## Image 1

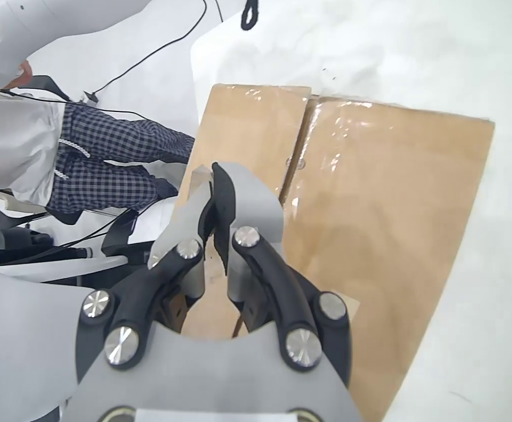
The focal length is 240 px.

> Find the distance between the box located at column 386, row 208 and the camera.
I'd estimate 180mm.
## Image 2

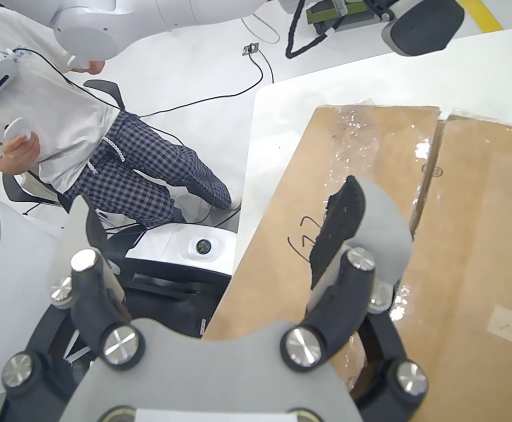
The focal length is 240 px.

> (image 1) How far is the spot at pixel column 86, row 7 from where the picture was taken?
188mm or so.
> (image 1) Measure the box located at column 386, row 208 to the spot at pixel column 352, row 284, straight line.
60mm or so.
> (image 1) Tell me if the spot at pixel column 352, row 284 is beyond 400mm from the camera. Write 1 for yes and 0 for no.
0
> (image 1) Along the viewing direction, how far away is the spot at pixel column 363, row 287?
Somewhere near 184mm.
